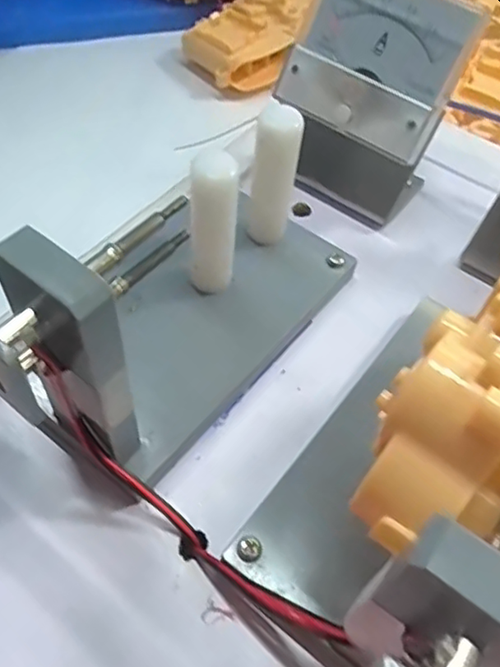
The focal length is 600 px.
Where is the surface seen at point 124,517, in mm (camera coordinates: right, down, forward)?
(-37, 54, 175)

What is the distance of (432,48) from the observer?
21.9 centimetres

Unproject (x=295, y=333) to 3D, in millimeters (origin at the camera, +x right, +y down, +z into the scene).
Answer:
(16, 0, 216)

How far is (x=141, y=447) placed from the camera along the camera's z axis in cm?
17.6

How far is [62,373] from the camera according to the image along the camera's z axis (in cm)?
13.9

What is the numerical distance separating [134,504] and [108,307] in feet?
0.261

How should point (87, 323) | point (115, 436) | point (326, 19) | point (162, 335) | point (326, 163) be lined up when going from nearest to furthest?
point (87, 323) < point (115, 436) < point (162, 335) < point (326, 19) < point (326, 163)

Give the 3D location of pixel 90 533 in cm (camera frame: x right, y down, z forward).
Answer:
(-4.6, 5.8, 17.2)

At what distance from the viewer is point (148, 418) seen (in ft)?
0.595

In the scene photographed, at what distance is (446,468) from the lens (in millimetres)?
119

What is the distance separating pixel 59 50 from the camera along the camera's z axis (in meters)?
0.422

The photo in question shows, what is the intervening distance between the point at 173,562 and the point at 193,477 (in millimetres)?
26

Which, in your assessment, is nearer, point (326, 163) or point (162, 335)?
point (162, 335)

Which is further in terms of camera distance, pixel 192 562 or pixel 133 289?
pixel 133 289

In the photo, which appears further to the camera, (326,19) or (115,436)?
(326,19)

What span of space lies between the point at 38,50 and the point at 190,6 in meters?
0.119

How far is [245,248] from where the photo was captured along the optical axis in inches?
8.92

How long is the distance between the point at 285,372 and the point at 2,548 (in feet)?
0.339

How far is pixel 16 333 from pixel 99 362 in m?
0.018

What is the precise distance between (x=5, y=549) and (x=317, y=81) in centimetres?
20.0

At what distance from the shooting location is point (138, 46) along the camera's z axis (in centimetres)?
43.1

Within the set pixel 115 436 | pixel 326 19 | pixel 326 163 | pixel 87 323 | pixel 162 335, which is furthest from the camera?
pixel 326 163

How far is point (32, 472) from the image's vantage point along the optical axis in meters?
0.181
